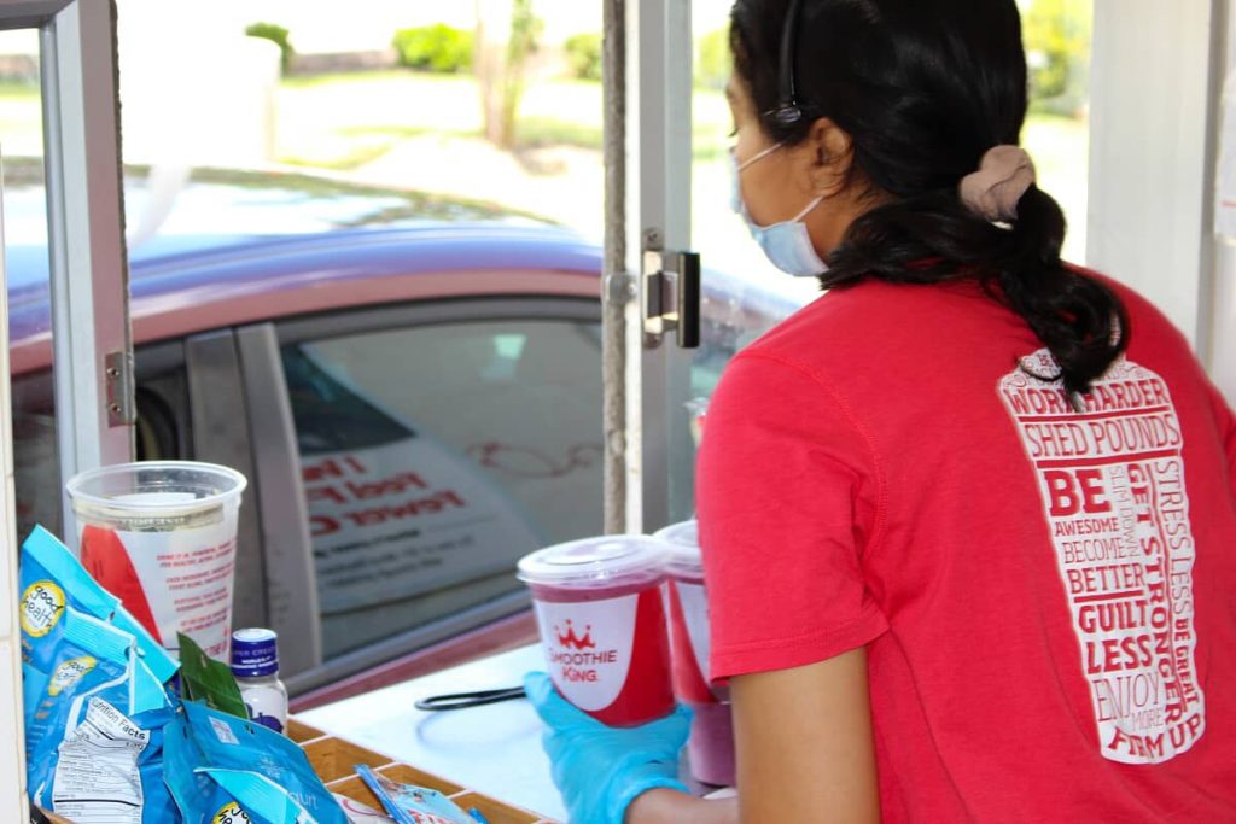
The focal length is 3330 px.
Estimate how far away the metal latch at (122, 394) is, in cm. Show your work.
Opposite edges: (117, 351), (121, 426)
Physical size ~ 5.4 cm
Apparent size = sqrt((121 - 117)**2 + (426 - 351)**2) = 75 px
Distance = focal length * physical size / apparent size = 3330 * 5.4 / 75 = 239.8 cm
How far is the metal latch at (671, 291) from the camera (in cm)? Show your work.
Opposite edges: (659, 246), (659, 346)
Physical size ~ 8.0 cm
Apparent size = 346 - 246 = 100 px
Distance = focal length * physical size / apparent size = 3330 * 8.0 / 100 = 266.4 cm
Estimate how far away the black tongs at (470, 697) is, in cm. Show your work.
Opposite edges: (414, 706), (525, 693)
Physical size ~ 8.6 cm
Apparent size = sqrt((525 - 414)**2 + (706 - 693)**2) = 112 px
Distance = focal length * physical size / apparent size = 3330 * 8.6 / 112 = 255.7 cm
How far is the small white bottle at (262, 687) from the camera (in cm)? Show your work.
Opposite edges: (258, 627), (277, 732)
Physical size ~ 7.3 cm
Apparent size = sqrt((277 - 258)**2 + (732 - 627)**2) = 107 px
Distance = focal length * physical size / apparent size = 3330 * 7.3 / 107 = 227.2 cm
